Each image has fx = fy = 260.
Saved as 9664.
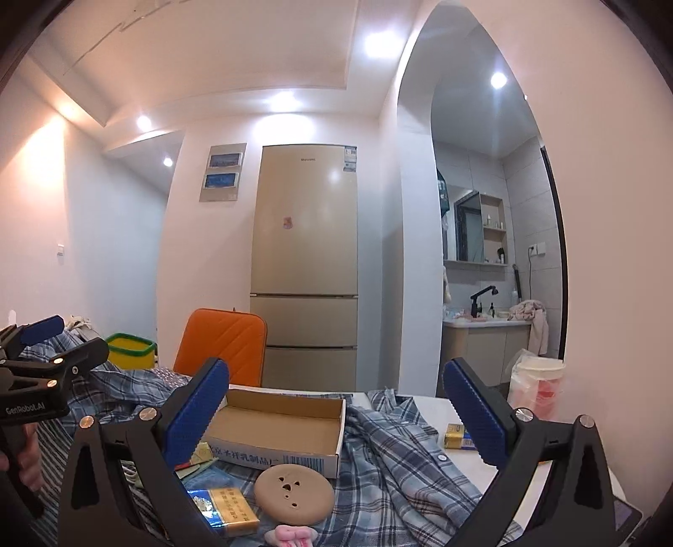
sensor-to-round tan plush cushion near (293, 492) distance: 0.19 metres
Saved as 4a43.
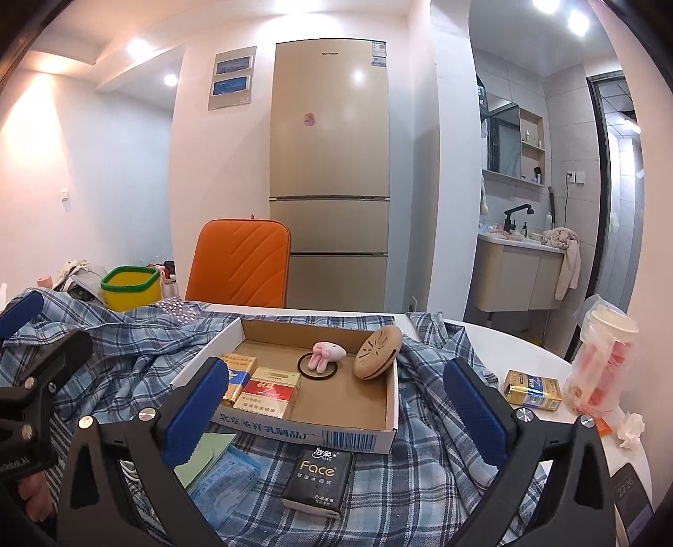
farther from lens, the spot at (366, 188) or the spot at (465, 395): The spot at (366, 188)
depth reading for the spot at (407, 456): 0.20 metres
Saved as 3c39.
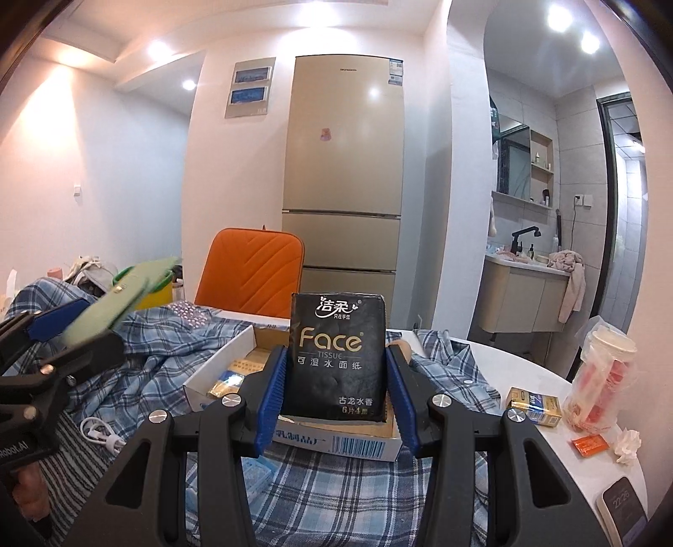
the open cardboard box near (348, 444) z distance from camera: 0.21 metres
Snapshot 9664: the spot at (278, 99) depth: 1.62 metres
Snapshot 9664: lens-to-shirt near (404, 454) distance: 0.27 metres
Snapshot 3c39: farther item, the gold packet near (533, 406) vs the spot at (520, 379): The spot at (520, 379)
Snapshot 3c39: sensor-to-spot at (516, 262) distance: 1.14 metres
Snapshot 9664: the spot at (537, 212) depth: 1.54 metres
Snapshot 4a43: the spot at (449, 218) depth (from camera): 1.14 metres
